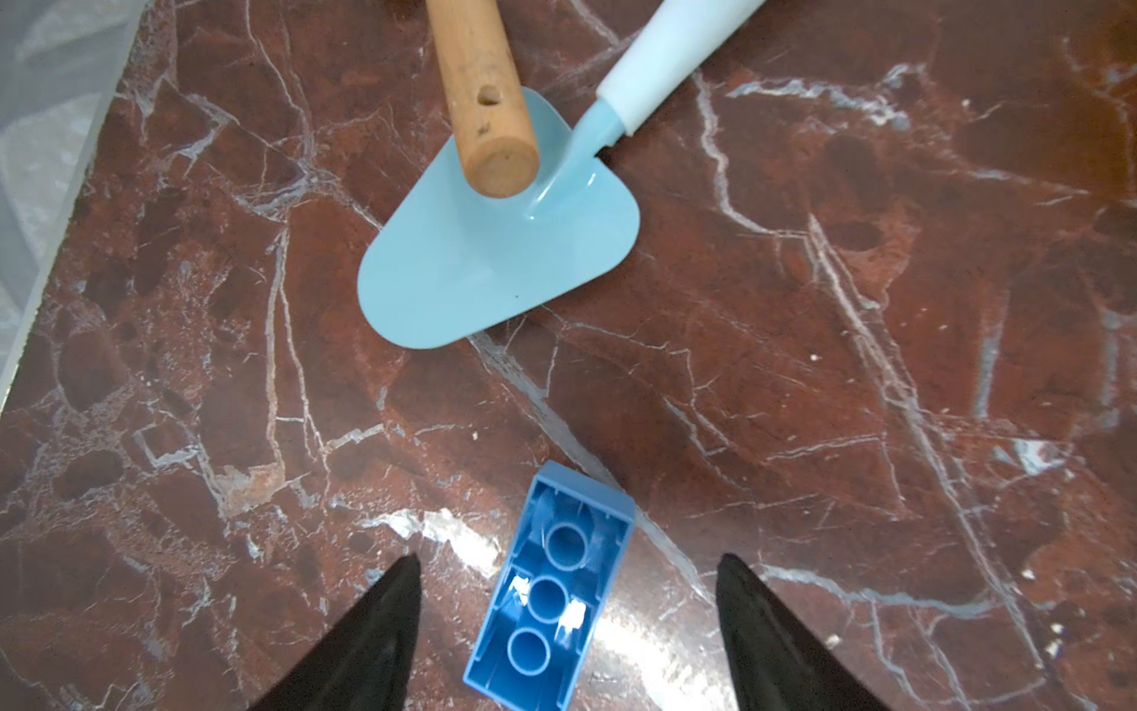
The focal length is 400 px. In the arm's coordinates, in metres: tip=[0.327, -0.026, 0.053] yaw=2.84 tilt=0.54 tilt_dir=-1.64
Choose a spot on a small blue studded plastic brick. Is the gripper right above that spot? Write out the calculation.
Small blue studded plastic brick: pixel (578, 516)
Going straight down, the gripper lands at: (577, 537)
Offset right in the picture ~ 0.000 m
Offset up in the picture ~ 0.006 m
Picture right, in the arm's axes = (cos(yaw), sin(yaw)) = (cos(2.84), sin(2.84)) = (-0.955, 0.297)
Picture up, in the arm's axes = (-sin(yaw), cos(yaw)) = (-0.297, -0.955)
Move = offset right * picture right + offset up * picture up = 0.000 * (-0.955, 0.297) + 0.006 * (-0.297, -0.955) = (-0.002, -0.006) m
New position = tip + move = (0.327, -0.026) + (-0.002, -0.006) = (0.325, -0.032) m
Length of the move = sqrt((-0.002)**2 + (-0.006)**2) = 0.006 m
Lined up (within 0.02 m)? 0.006 < 0.02, so yes
